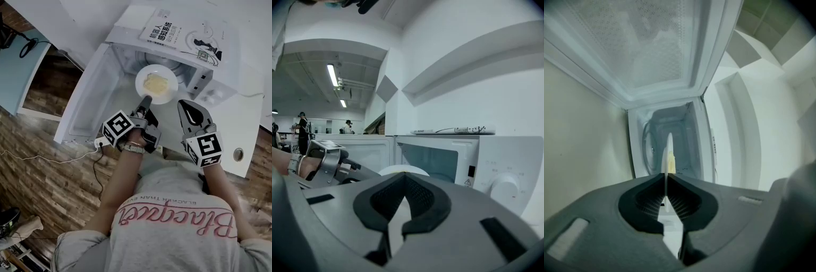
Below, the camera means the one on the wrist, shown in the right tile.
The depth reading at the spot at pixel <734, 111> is 60.6 centimetres.
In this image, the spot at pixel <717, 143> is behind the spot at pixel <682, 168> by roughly 12.6 centimetres.
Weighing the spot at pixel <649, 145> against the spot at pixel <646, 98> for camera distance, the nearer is the spot at pixel <646, 98>.
